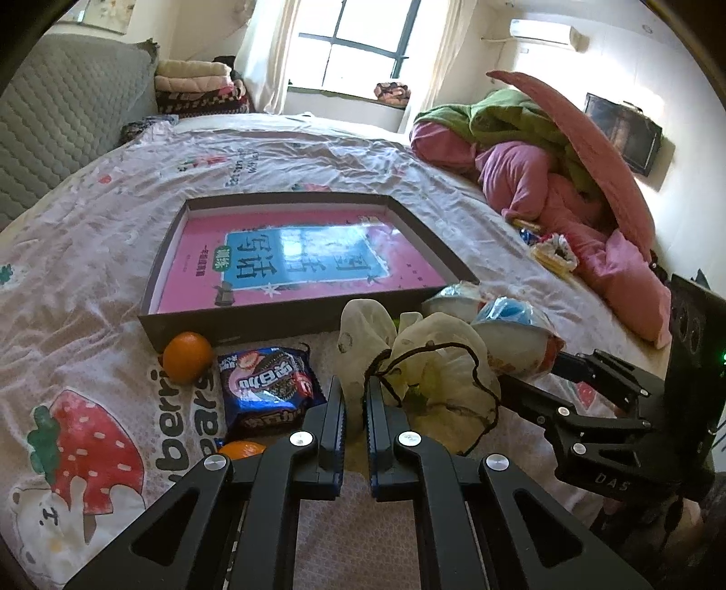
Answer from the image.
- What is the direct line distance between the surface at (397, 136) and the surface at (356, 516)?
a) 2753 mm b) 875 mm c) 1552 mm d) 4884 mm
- c
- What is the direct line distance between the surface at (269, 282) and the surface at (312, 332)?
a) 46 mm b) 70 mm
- b
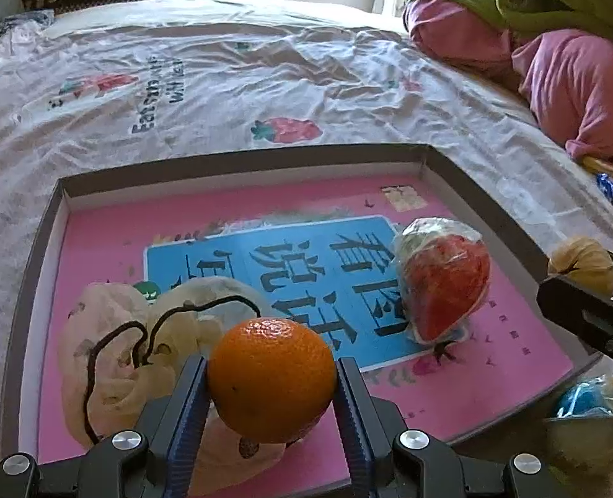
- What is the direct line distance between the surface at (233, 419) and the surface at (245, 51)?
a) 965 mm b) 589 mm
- b
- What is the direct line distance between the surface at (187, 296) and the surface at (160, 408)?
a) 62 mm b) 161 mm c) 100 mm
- a
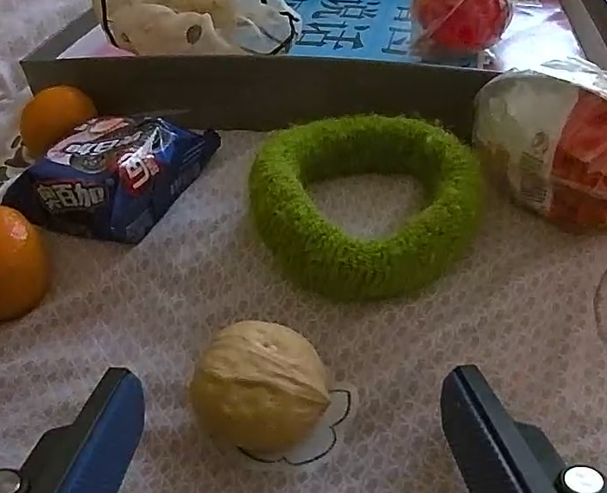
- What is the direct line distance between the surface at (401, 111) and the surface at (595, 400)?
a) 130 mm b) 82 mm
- a
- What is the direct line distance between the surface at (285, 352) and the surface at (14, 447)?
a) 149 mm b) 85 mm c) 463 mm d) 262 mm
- b
